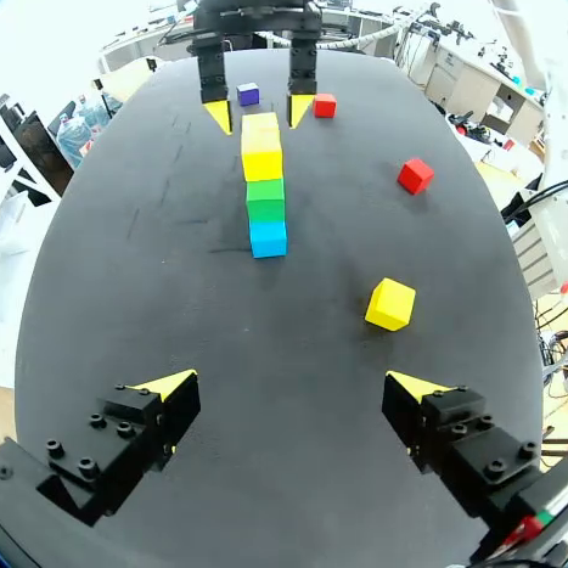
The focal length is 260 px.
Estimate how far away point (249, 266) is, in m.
0.235
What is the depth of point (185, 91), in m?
0.385
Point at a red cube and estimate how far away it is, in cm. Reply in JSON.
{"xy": [415, 178], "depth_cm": 25.8}
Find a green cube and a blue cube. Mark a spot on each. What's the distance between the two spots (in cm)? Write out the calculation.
Green cube: pixel (263, 193), depth ~ 19.2 cm
Blue cube: pixel (266, 234), depth ~ 21.3 cm
Difference across the image ~ 2.9 cm
Depth difference = 21.3 - 19.2 = 2.1 cm
Distance = sqrt(difference across the image**2 + depth difference**2) = sqrt(2.9**2 + 2.1**2) = 3.6 cm
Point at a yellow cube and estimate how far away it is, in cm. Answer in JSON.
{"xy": [391, 307], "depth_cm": 19.2}
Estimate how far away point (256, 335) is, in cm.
21.1
